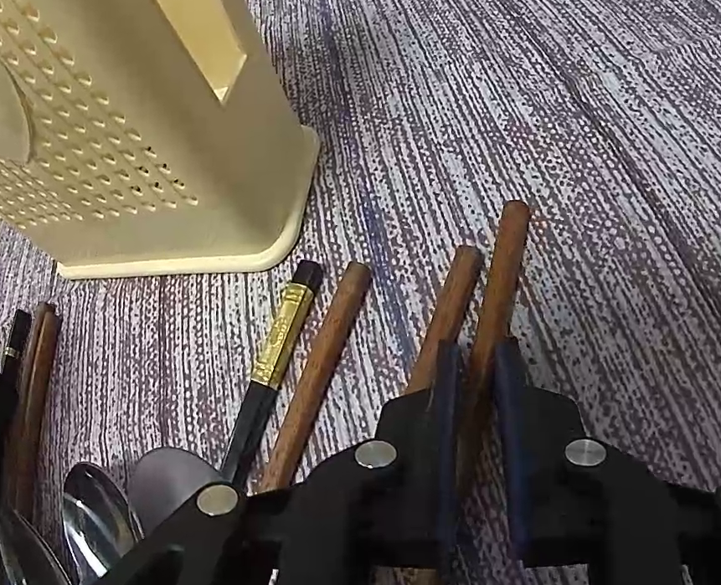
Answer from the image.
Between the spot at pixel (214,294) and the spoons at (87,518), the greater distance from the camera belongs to the spot at pixel (214,294).
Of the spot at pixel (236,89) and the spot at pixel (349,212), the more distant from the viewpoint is the spot at pixel (349,212).
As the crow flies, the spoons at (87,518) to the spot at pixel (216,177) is 105mm.
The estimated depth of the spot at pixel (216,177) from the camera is 136mm.
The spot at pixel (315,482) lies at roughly 79mm from the camera.
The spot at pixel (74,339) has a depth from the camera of 190mm.
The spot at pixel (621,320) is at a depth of 119mm.
